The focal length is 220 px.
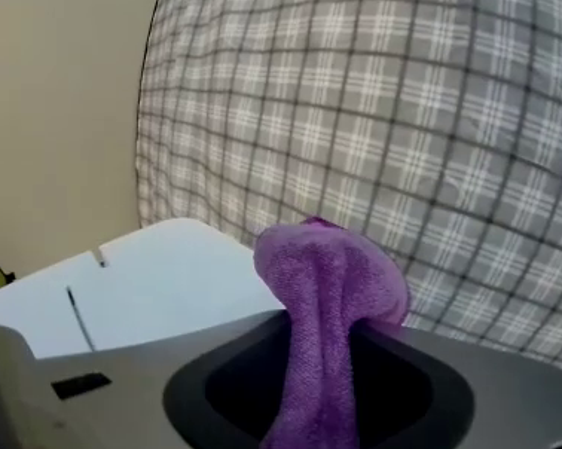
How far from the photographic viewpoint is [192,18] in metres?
0.443

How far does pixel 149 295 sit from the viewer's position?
0.214m

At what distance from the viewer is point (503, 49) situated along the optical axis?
0.130m

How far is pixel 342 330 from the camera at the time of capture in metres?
0.091

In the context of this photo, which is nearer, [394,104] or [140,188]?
[394,104]

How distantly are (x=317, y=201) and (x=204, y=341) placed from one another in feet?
0.935

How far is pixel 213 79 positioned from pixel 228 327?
1.621 ft

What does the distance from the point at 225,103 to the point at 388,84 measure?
1.025 ft

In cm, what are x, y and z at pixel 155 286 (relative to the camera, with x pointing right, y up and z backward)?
(-13.2, -6.4, -22.4)

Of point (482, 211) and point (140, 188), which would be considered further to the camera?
point (140, 188)

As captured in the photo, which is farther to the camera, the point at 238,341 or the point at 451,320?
the point at 451,320

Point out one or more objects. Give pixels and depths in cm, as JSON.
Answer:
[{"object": "purple cloth", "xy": [317, 378], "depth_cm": 9.0}]

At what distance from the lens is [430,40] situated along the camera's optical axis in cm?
17.8

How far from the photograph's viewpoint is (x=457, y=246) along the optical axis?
9.13 inches

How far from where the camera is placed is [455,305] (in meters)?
0.250

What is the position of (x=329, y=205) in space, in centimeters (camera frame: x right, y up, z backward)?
(7.2, 2.8, -32.8)

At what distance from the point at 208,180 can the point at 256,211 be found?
15.9 cm

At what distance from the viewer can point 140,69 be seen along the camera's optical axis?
0.697 meters
